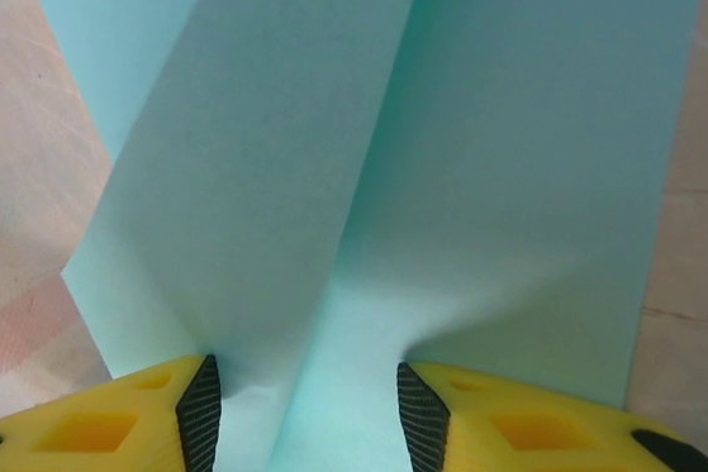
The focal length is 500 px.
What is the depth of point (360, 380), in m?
0.100
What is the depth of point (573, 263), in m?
0.062
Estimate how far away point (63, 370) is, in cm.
22.9
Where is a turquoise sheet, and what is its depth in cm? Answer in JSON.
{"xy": [486, 247], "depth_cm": 6.8}
